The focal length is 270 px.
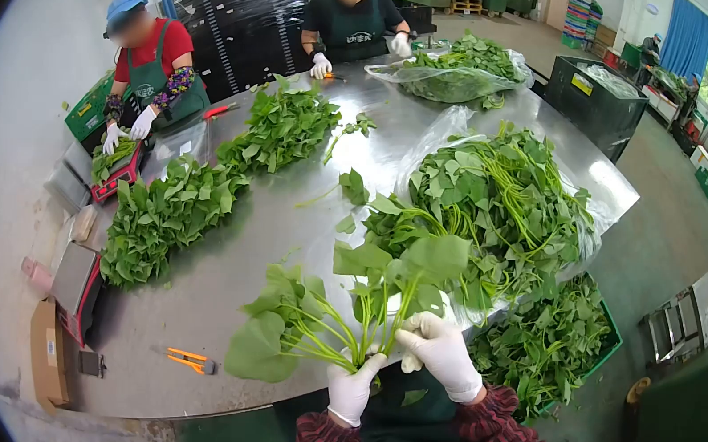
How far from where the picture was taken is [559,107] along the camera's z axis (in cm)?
94.3

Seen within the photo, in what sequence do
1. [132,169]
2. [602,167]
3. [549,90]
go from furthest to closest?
[549,90] > [132,169] > [602,167]

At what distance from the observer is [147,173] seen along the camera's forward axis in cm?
96.0

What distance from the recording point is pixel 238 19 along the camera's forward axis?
1.813 meters

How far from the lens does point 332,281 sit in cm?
60.6

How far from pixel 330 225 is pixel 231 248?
0.978ft

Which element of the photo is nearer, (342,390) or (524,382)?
(342,390)

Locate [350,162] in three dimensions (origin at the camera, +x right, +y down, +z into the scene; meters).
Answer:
(-0.060, -0.880, 4.046)

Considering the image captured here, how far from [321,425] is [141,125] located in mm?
1236

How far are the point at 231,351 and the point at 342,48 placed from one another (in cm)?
136.1

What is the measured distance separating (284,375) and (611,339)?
104.9 cm

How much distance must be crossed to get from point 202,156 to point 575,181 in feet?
4.334

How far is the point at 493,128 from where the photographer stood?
921mm

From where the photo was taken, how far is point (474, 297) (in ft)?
1.666

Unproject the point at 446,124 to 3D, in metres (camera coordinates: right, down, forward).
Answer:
(0.283, -0.297, 0.771)

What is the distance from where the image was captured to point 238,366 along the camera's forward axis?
10.98 inches

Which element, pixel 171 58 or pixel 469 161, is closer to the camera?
pixel 469 161

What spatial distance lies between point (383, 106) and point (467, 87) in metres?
0.387

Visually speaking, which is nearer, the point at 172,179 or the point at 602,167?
the point at 172,179

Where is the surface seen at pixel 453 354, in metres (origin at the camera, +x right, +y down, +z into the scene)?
(0.117, 0.160, 0.283)

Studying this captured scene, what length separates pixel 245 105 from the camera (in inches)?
42.89

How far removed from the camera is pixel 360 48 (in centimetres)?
119.8

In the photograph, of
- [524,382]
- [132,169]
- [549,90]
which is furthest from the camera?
[549,90]
